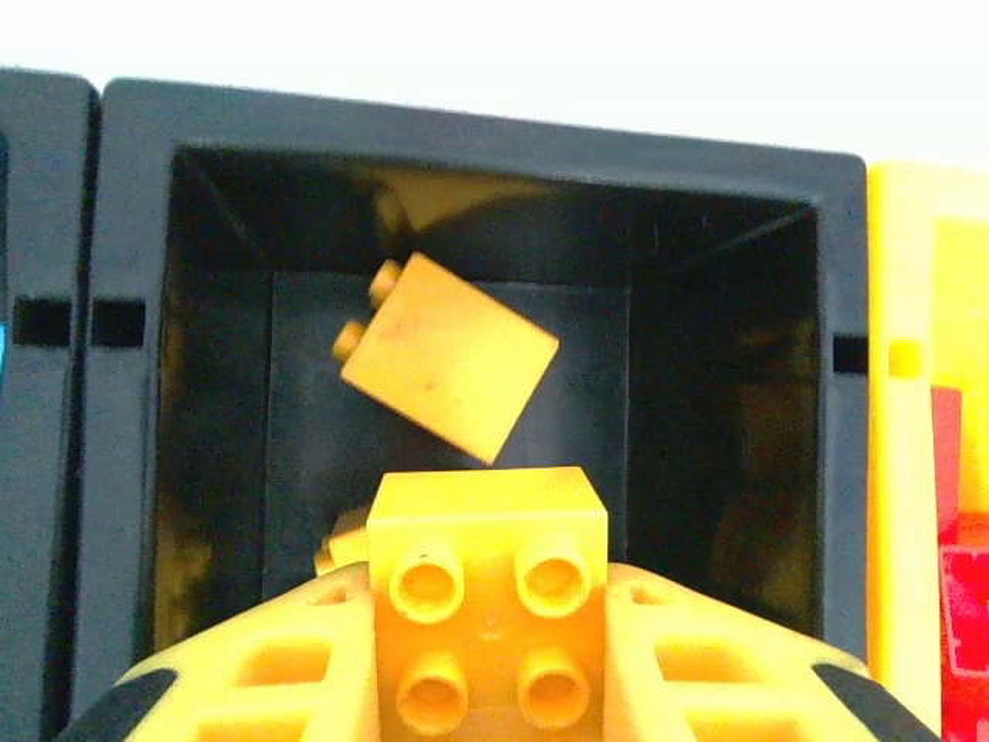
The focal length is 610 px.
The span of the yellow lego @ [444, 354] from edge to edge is 3.8 cm.
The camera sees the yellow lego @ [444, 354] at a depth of 13.2 cm.
